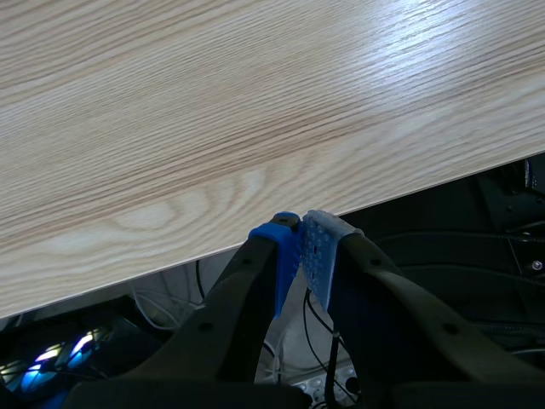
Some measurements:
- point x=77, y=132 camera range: 19 centimetres.
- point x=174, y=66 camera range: 18 centimetres.
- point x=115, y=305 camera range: 90 centimetres.
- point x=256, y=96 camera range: 17 centimetres.
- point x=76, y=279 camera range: 18 centimetres.
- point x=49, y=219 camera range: 19 centimetres.
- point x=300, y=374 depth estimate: 90 centimetres.
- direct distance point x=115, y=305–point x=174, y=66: 88 centimetres.
